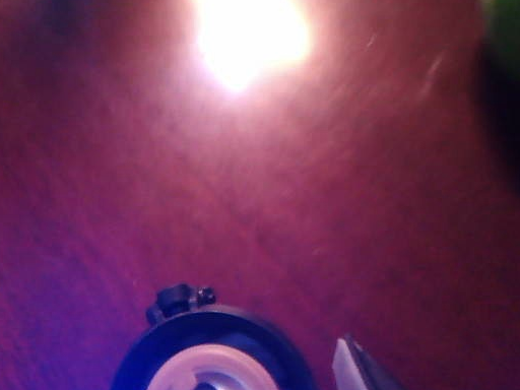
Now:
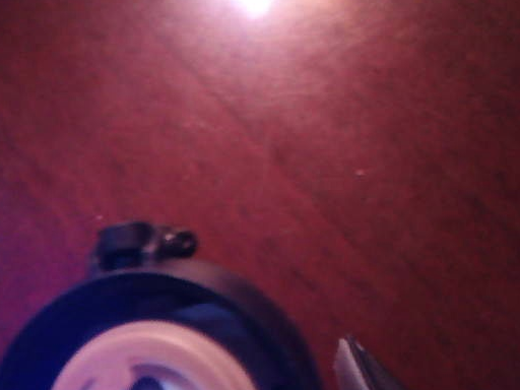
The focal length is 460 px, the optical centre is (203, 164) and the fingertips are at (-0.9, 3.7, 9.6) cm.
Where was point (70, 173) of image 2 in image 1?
[113, 250]
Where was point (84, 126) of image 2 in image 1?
[123, 216]
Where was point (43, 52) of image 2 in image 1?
[93, 163]
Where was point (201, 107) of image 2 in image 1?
[206, 203]
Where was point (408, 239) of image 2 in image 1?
[349, 297]
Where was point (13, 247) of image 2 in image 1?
[72, 305]
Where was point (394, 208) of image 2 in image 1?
[339, 276]
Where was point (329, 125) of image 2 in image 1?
[294, 218]
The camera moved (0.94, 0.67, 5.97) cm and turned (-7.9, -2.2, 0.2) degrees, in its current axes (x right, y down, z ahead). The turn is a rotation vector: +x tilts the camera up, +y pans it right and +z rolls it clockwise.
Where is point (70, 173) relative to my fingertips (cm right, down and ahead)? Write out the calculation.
Match in image 1: (113, 250)
Lens distortion: small
Without the rotation = (113, 250) rotated by (7.9, 2.2, -0.2) degrees = (133, 186)
Shift in x = 133 - 70 = 63 px
Pixels from centre = 133 - 203 = -70 px
Depth = (focal length * move right - pixels from centre * move ahead) / shift = (460 * 0.94 - (-70) * 5.97) / 63 = (432.4 - (-417.9)) / 63 = 850.3 / 63 = 13.5 cm
Right of the camera = (x - centre x) * depth / focal length = (70 - 203) * 13.5 / 460 = -3.9 cm
Down from the camera = (y - centre y) * depth / focal length = (173 - 164) * 13.5 / 460 = 0.3 cm
Offset = (right, down, depth) - fingertips = (-3.9, 0.3, 13.5) - (-0.9, 3.7, 9.6) = (-3.0, -3.4, 3.9) cm
Is that point where the fingertips would close? no
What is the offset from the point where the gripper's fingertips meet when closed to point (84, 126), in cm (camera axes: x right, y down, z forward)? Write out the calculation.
Match in image 1: (123, 216)
Lens distortion: small
Without the rotation = (123, 216) rotated by (7.9, 2.2, -0.2) degrees = (142, 152)
Shift in x = 142 - 84 = 58 px
Pixels from centre = 142 - 203 = -61 px
Depth = (focal length * move right - pixels from centre * move ahead) / shift = (460 * 0.94 - (-61) * 5.97) / 58 = (432.4 - (-364.17)) / 58 = 796.57 / 58 = 13.7 cm
Right of the camera = (x - centre x) * depth / focal length = (84 - 203) * 13.7 / 460 = -3.5 cm
Down from the camera = (y - centre y) * depth / focal length = (126 - 164) * 13.7 / 460 = -1.1 cm
Offset = (right, down, depth) - fingertips = (-3.5, -1.1, 13.7) - (-0.9, 3.7, 9.6) = (-2.6, -4.8, 4.1) cm
Is that point where the fingertips would close? no
